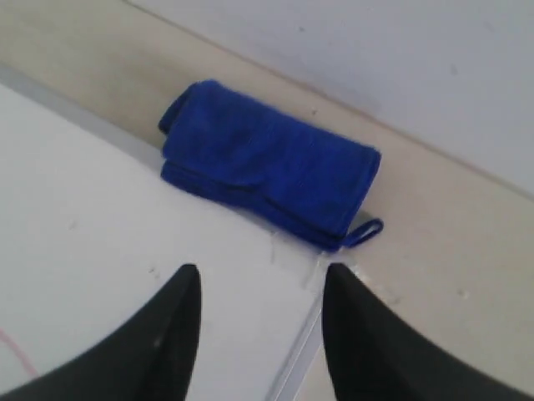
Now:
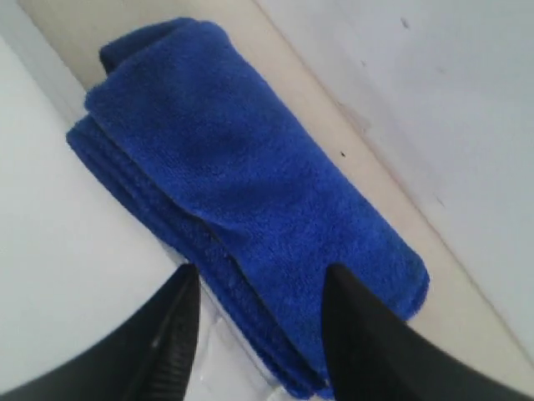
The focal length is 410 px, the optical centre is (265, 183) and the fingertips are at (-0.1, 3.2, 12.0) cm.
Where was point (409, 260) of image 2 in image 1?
[361, 150]
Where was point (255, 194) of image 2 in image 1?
[263, 157]
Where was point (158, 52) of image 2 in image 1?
[185, 111]
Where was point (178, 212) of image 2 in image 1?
[228, 187]
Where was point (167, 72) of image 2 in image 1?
[193, 119]
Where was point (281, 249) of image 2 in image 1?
[287, 179]
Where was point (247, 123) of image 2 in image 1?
[244, 124]
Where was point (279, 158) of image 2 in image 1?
[267, 133]
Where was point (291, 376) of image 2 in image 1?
[324, 242]
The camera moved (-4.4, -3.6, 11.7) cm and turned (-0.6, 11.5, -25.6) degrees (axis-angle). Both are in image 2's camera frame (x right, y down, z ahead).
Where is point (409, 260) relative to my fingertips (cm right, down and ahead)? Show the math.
In image 1: (361, 150)
Lens distortion: small
With the camera's turn undone = (361, 150) rotated by (0.6, -11.5, 25.6) degrees = (285, 172)
Parallax in x = 285 - 409 = -124 px
Pixels from centre = 285 - 265 = 20 px
Depth = (focal length · move right - pixels from centre · move ahead) / parallax = (410 · (-4.4) - 20 · 11.7) / (-124) = (-1804 - 234) / (-124) = -2038 / (-124) = 16.4 cm
Right of the camera = (x - centre x) · depth / focal length = (409 - 265) · 16.4 / 410 = 5.8 cm
Down from the camera = (y - centre y) · depth / focal length = (260 - 183) · 16.4 / 410 = 3.1 cm
Offset = (right, down, depth) - fingertips = (5.8, 3.1, 16.4) - (-0.1, 3.2, 12.0) = (5.9, -0.1, 4.4) cm
Between the fingers? no
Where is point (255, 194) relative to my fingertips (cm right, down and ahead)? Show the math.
In image 1: (263, 157)
Lens distortion: small
With the camera's turn undone = (263, 157) rotated by (0.6, -11.5, 25.6) degrees = (195, 136)
Parallax in x = 195 - 255 = -60 px
Pixels from centre = 195 - 265 = -70 px
Depth = (focal length · move right - pixels from centre · move ahead) / parallax = (410 · (-4.4) - (-70) · 11.7) / (-60) = (-1804 - (-819)) / (-60) = -985 / (-60) = 16.4 cm
Right of the camera = (x - centre x) · depth / focal length = (255 - 265) · 16.4 / 410 = -0.4 cm
Down from the camera = (y - centre y) · depth / focal length = (194 - 183) · 16.4 / 410 = 0.4 cm
Offset = (right, down, depth) - fingertips = (-0.4, 0.4, 16.4) - (-0.1, 3.2, 12.0) = (-0.3, -2.8, 4.4) cm
Between the fingers? no
